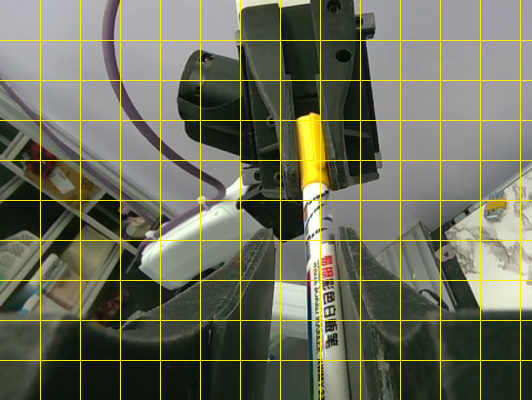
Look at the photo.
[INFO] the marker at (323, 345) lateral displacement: Right: 0.006 metres
